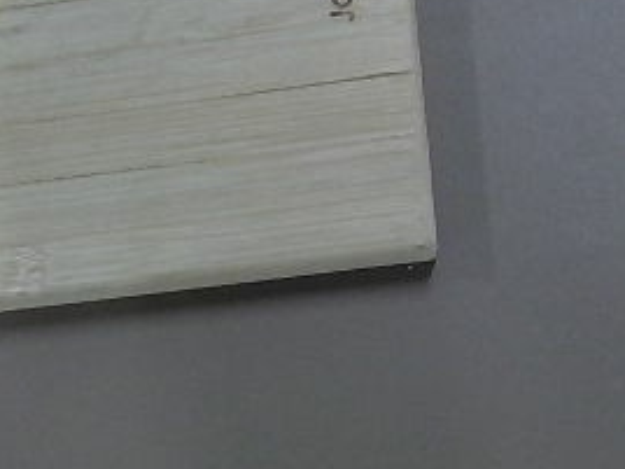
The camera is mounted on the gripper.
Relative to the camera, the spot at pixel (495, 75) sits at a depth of 390 millimeters.
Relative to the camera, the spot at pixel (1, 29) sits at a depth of 420 millimeters.
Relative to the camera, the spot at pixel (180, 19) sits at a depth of 405 millimeters.
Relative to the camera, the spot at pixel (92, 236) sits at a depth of 392 millimeters.
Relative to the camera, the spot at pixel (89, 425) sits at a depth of 394 millimeters.
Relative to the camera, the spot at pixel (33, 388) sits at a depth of 402 millimeters.
